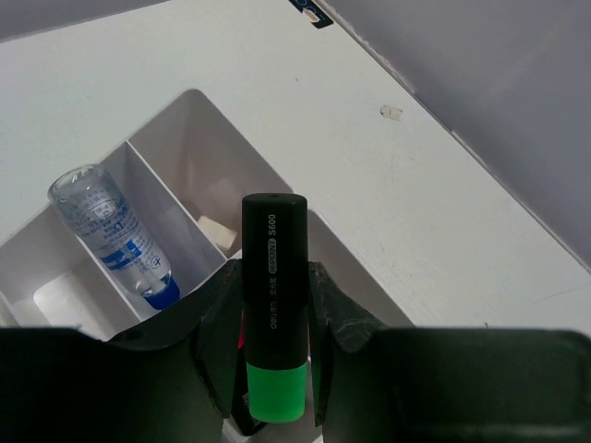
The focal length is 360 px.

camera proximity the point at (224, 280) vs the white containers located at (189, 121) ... the point at (224, 280)
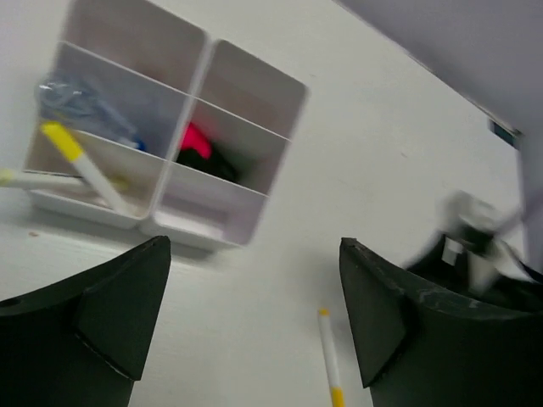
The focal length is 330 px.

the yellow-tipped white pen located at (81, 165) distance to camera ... 26 centimetres
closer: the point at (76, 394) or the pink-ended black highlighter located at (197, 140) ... the point at (76, 394)
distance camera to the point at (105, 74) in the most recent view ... 25 centimetres
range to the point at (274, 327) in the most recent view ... 38 centimetres
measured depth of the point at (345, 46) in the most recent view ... 55 centimetres
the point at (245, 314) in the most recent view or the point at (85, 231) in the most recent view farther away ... the point at (245, 314) in the most recent view
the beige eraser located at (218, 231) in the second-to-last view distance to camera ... 26 centimetres
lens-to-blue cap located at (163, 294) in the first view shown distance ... 25 centimetres
